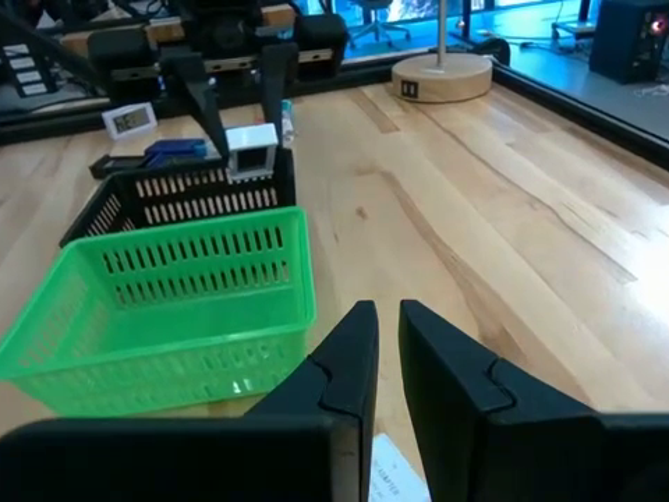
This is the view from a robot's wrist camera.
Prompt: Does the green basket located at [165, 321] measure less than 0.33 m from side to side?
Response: yes

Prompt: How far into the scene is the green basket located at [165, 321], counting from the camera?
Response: roughly 0.302 m

